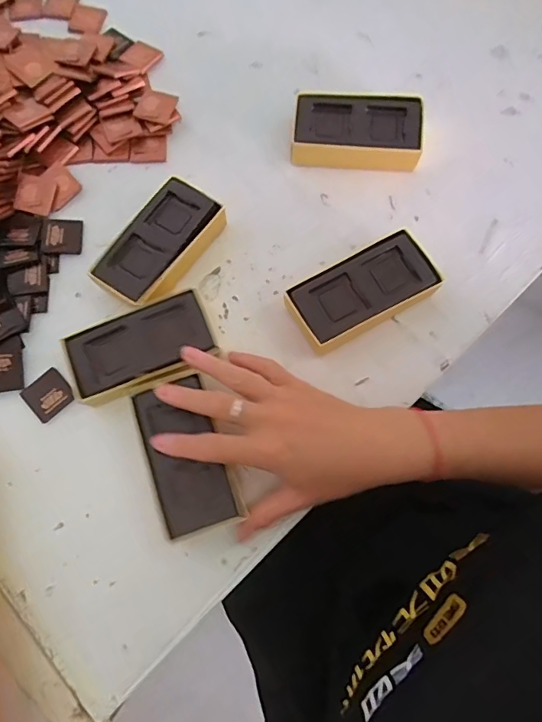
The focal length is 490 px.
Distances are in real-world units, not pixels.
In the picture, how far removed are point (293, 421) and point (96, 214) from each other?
0.900 ft

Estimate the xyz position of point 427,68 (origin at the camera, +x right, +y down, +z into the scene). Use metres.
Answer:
(0.156, -0.292, 0.484)

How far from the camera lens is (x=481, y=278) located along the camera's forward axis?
423mm

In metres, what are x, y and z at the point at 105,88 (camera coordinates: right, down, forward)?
(-0.157, -0.259, 0.459)

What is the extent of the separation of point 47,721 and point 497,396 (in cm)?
112.6

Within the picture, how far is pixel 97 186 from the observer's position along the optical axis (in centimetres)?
45.6

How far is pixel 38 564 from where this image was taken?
1.210 feet

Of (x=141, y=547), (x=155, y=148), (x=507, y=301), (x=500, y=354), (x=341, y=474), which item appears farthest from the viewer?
(x=500, y=354)

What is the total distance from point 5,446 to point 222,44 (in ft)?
1.44

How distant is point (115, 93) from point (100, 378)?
11.07 inches

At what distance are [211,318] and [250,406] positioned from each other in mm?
109

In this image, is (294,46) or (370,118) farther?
(294,46)

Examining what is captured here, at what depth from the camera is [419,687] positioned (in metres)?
0.28

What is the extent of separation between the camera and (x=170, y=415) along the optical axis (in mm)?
367

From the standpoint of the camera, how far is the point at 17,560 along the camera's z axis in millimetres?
370

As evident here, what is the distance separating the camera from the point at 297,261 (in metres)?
0.43

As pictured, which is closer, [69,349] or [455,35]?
[69,349]

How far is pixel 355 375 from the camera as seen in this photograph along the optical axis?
397 mm

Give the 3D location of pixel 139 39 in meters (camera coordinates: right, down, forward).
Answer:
(-0.139, -0.341, 0.511)

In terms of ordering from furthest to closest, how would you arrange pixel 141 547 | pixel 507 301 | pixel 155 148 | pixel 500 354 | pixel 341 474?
1. pixel 500 354
2. pixel 155 148
3. pixel 507 301
4. pixel 141 547
5. pixel 341 474

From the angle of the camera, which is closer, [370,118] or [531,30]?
[370,118]

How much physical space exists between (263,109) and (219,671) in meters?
1.19

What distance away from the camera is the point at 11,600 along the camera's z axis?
0.36 m
